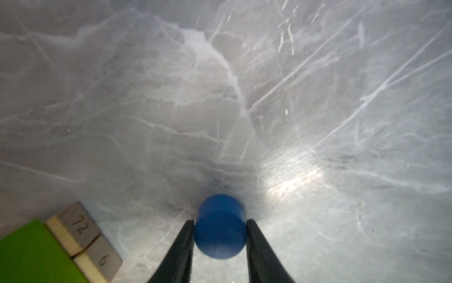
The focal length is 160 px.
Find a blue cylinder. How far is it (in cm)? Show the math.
Pixel: (220, 225)
Endpoints: (195, 226), (245, 226)
Apparent size = 245 - 195 = 50 px
Actual size ≈ 2.8 cm
Distance from the camera = focal length * actual size / apparent size = 160 * 2.8 / 50 = 9.0 cm
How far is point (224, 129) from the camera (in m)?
0.091
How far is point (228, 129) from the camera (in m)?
0.091
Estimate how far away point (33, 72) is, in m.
0.089
